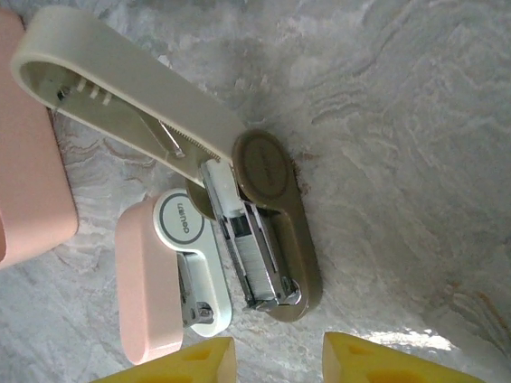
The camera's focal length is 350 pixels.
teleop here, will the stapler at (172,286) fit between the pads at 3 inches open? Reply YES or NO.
YES
